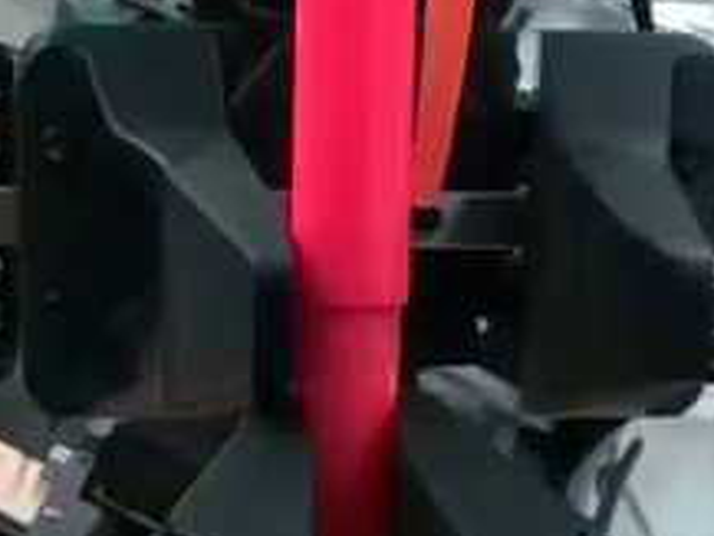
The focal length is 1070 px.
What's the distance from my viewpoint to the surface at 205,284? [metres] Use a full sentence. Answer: The camera is separated from the surface at 205,284 by 0.119 metres.
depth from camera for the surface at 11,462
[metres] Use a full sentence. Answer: Looking through the camera, the surface at 11,462 is about 0.772 metres away.
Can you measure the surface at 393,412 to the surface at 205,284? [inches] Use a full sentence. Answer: A straight line from the surface at 393,412 to the surface at 205,284 would be 1.1 inches long.
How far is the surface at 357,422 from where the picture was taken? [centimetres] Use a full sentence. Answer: The distance from the camera to the surface at 357,422 is 10.5 centimetres.
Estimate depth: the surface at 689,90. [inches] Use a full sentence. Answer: The camera is separated from the surface at 689,90 by 7.4 inches.
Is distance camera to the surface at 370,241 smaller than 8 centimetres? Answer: No
